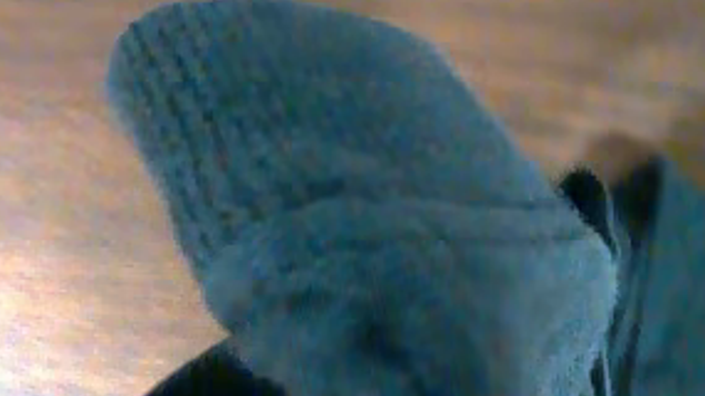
Input: The surface at <13, 90> is how far from the camera? Give it in inches. Digits only.
Output: 11.5
Input: The surface at <683, 204> is how far from the camera? Give it in inches. Digits only.
Output: 11.4
Input: Less than 20 inches from the camera: is that where the surface at <87, 174> is? Reply YES or NO.
Output: YES.
Input: Measure the surface at <87, 174> to the surface at <525, 124>, straight line. Give it in inches. Digits only.
Output: 6.2
